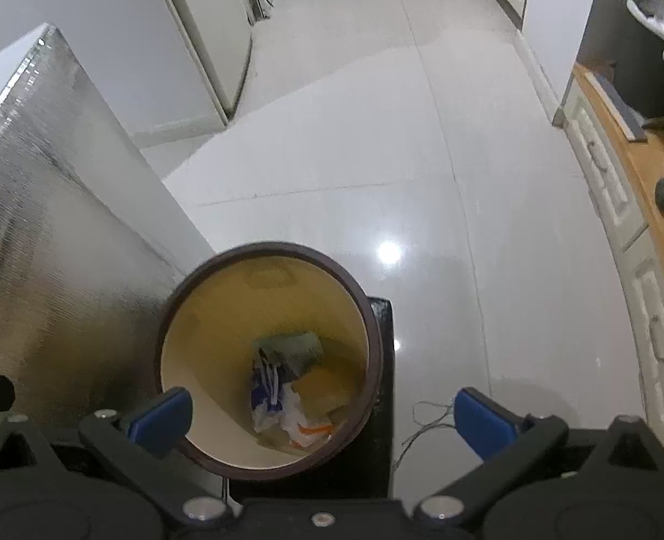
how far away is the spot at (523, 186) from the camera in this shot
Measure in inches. 40.5 in from the camera.
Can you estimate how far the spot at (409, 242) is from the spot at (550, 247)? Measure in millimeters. That's roughly 376 mm.
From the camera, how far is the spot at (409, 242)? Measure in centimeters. I'd say 100.2 cm.
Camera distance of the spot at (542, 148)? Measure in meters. Depth: 1.076 m.
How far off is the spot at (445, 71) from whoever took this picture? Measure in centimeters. I'd estimate 126.5 cm.
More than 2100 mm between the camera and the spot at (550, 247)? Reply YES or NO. NO.
